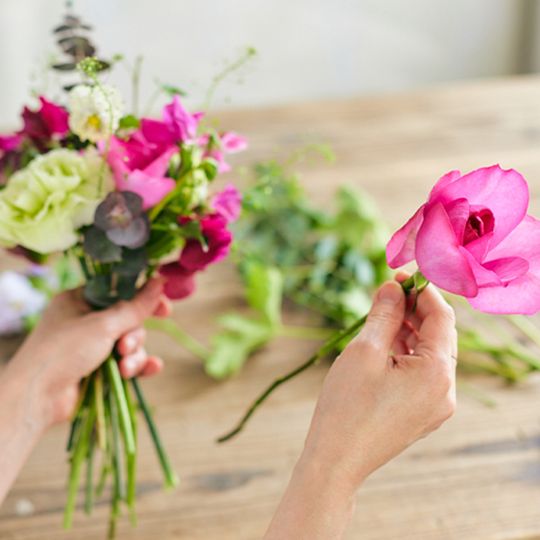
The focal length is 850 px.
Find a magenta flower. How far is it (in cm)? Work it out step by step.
Position in the image: (197, 257)
Edge pixels: (167, 295), (225, 220)
Size in pixels = √((225 − 167)² + (295 − 220)²) = 95 px
Actual size ≈ 7.5 cm
Depth = focal length × actual size ÷ size in pixels = 850 × 7.5 ÷ 95 = 67.1 cm
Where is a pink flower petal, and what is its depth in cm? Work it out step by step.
Position in the image: (491, 196)
Edge pixels: (448, 183), (526, 209)
Size in pixels = √((526 − 448)² + (209 − 183)²) = 82 px
Actual size ≈ 5.1 cm
Depth = focal length × actual size ÷ size in pixels = 850 × 5.1 ÷ 82 = 52.9 cm
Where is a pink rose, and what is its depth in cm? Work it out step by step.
Position in the image: (141, 167)
Edge pixels: (112, 137), (166, 194)
Size in pixels = √((166 − 112)² + (194 − 137)²) = 79 px
Actual size ≈ 6.0 cm
Depth = focal length × actual size ÷ size in pixels = 850 × 6.0 ÷ 79 = 64.6 cm
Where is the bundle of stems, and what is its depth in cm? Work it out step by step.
Position in the image: (112, 440)
Edge pixels: (109, 536), (114, 353)
Size in pixels = √((114 − 109)² + (536 − 353)²) = 183 px
Actual size ≈ 16.1 cm
Depth = focal length × actual size ÷ size in pixels = 850 × 16.1 ÷ 183 = 74.8 cm
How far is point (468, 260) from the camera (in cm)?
51.6
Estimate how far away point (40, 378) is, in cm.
72.9
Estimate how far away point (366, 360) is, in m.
0.584
